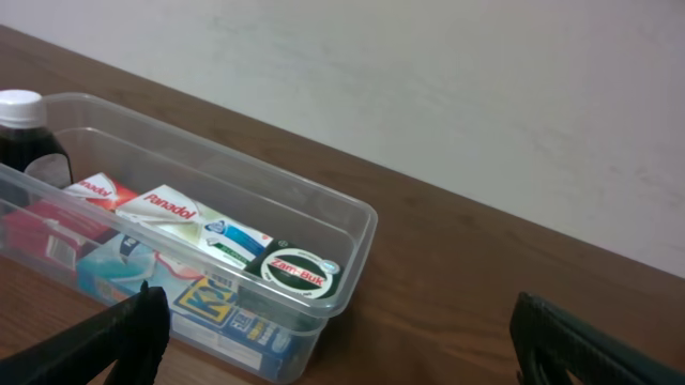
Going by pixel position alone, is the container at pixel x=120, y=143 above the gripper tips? Yes.
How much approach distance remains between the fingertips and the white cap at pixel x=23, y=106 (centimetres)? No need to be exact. 20 cm or so.
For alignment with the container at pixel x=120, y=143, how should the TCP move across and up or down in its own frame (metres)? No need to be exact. The in-plane displacement from the gripper axis to the container at pixel x=120, y=143 amounts to 0.22 m left and 0.03 m down.
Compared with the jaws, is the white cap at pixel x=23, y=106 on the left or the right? The white cap at pixel x=23, y=106? left.
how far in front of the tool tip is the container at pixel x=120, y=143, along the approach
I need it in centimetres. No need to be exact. 26 cm forward.
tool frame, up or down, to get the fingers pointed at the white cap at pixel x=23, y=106 In the gripper's own frame, the vertical direction toward the white cap at pixel x=23, y=106 is up.
